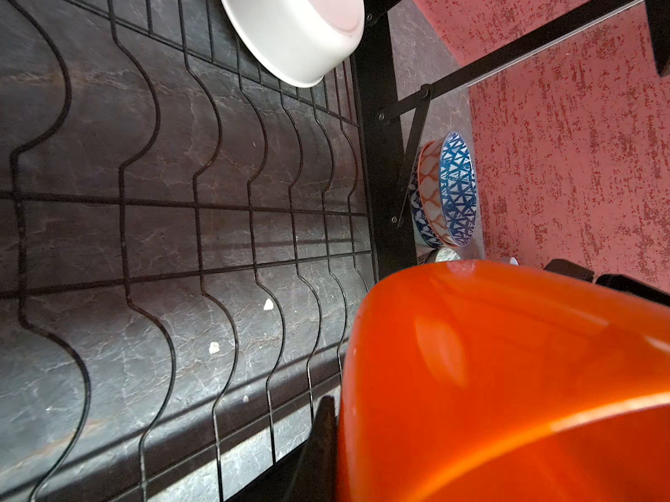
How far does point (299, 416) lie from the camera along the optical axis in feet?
0.767

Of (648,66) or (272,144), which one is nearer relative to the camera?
(272,144)

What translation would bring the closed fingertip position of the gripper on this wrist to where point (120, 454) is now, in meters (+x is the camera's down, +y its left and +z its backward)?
(0.050, 0.113, -0.056)

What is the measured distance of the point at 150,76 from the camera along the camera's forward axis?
6.95 inches

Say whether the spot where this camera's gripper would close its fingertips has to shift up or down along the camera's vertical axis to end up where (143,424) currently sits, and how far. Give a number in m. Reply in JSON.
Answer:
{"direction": "down", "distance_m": 0.039}

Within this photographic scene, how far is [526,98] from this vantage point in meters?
0.663

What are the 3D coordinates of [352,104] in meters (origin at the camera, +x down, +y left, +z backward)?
(-0.155, -0.020, -0.318)

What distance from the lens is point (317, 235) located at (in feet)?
0.879

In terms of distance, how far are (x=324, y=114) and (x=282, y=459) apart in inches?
11.17

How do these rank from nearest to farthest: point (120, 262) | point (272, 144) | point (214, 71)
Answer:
1. point (120, 262)
2. point (214, 71)
3. point (272, 144)

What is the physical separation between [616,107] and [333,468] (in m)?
0.815

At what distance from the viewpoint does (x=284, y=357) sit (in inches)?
9.00

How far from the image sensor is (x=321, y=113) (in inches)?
11.40

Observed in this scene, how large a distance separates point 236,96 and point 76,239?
5.55 inches

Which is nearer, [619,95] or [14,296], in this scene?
[14,296]

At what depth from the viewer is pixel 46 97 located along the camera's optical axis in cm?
14.2

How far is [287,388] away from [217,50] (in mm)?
250

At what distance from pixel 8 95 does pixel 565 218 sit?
813 mm

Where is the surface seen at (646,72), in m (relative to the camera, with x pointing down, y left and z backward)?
(-0.322, -0.600, -0.529)

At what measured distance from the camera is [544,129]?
2.096 feet

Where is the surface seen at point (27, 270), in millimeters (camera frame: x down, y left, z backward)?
(8, 141, -132)

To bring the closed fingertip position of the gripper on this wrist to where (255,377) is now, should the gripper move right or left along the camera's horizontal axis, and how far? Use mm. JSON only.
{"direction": "left", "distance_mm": 59}

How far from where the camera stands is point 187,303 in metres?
0.181

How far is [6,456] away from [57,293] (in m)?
0.065

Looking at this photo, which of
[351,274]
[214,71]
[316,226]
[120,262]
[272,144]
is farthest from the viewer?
[351,274]

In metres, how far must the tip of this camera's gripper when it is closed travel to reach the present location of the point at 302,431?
0.168

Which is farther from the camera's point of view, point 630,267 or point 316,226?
point 630,267
